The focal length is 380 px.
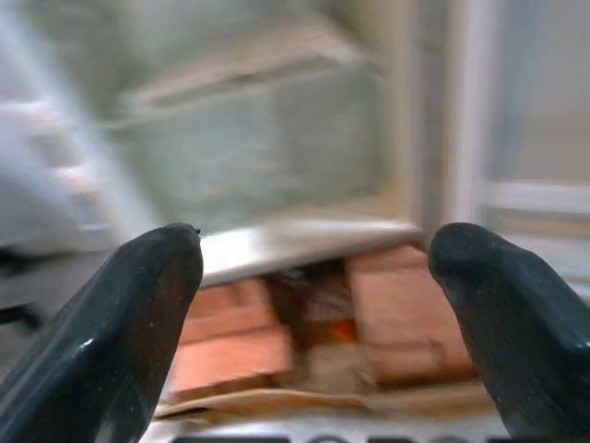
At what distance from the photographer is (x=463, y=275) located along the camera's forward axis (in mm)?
87

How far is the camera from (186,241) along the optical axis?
0.283 ft

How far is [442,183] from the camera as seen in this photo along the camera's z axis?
42.5 cm

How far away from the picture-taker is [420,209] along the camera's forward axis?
0.51m

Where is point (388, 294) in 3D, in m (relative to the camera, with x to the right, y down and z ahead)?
(0.129, 0.102, 0.530)

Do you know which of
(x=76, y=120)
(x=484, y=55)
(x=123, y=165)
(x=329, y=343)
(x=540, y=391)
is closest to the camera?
(x=540, y=391)

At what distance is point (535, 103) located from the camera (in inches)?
11.66

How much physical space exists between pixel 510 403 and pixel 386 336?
473 millimetres

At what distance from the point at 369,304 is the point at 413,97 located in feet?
0.91

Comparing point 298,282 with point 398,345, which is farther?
point 298,282

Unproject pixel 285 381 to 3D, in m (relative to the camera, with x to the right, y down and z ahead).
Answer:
(-0.021, 0.268, 0.632)

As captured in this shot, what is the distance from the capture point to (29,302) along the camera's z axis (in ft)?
3.03

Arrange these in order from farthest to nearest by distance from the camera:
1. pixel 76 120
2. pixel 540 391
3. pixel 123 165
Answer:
pixel 123 165 → pixel 76 120 → pixel 540 391

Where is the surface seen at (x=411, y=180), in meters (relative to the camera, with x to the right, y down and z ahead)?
(0.153, -0.057, 0.500)

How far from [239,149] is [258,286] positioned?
0.737 ft

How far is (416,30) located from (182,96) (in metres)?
0.29

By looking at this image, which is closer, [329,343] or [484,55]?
[484,55]

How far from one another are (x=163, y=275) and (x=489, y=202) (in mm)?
350

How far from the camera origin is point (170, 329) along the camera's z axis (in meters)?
0.08

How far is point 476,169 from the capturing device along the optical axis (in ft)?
1.10

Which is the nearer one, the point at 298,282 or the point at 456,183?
the point at 456,183

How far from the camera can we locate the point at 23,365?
0.181 ft

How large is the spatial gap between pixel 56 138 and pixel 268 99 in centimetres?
25.1
